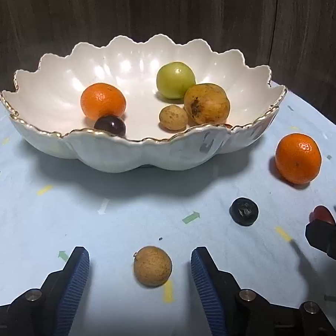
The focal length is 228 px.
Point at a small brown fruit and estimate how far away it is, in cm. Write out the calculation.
Location: (153, 266)
Opposite edges: (133, 265), (172, 268)
Span in the image = √((172 − 133)² + (268 − 265)²) = 39 px
True span ≈ 2.2 cm
Distance from the camera = focal length × true span / span in the image = 228 × 2.2 / 39 = 12.9 cm
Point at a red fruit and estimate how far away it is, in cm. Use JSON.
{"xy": [322, 214], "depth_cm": 13.4}
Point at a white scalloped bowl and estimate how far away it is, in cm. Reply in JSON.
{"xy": [76, 148], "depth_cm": 12.7}
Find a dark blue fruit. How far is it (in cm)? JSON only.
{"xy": [243, 211], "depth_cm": 14.7}
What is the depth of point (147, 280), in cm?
11.8
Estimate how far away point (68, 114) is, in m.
0.242
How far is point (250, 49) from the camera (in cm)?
37.0
